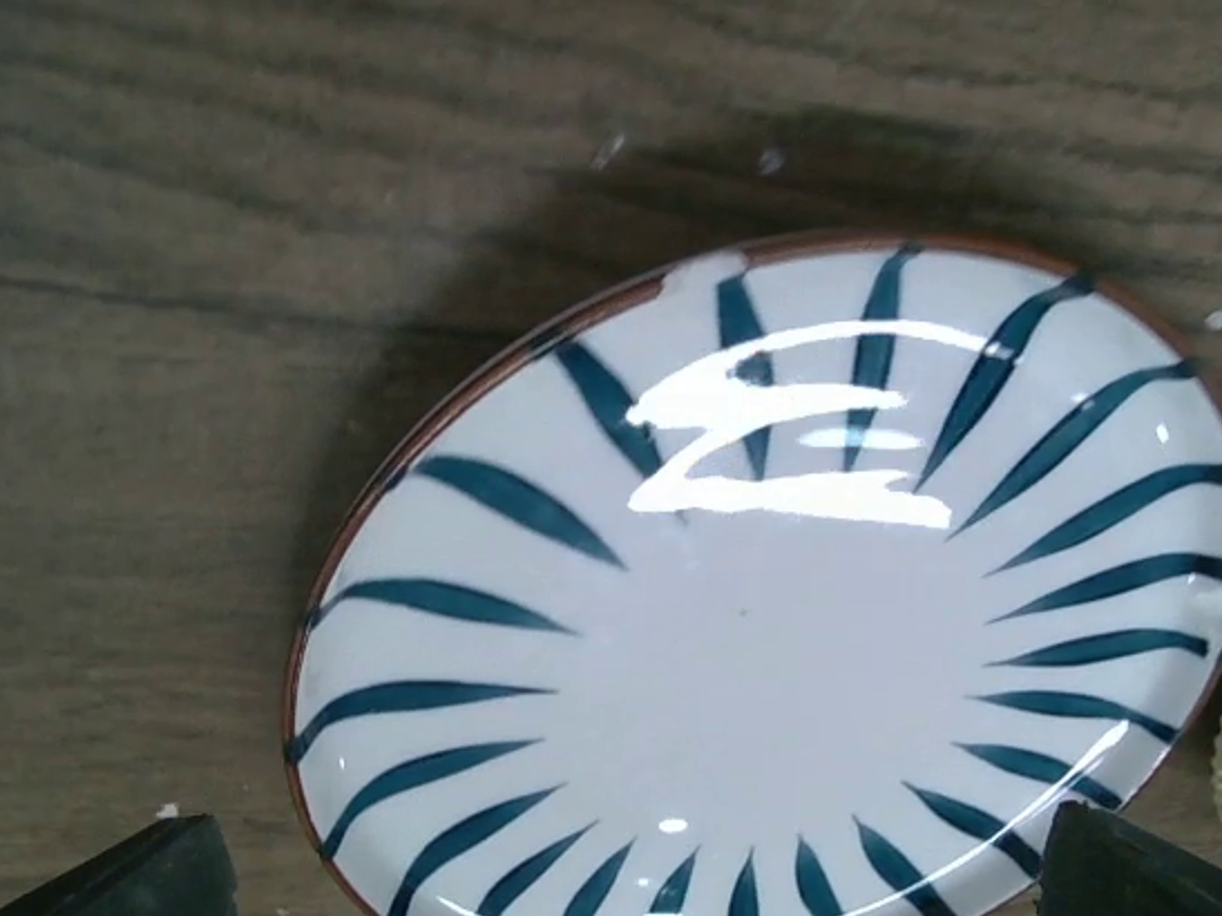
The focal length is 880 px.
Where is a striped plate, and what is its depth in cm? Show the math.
Location: (722, 642)
Edges: (317, 843), (1208, 398)
Apparent size = sqrt((1208 - 317)^2 + (843 - 398)^2) = 996 px
True size: about 19.1 cm
Depth = focal length * true size / apparent size = 880 * 19.1 / 996 = 16.9 cm
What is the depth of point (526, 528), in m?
0.158
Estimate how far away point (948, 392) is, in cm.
15.7
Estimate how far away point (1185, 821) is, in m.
0.264
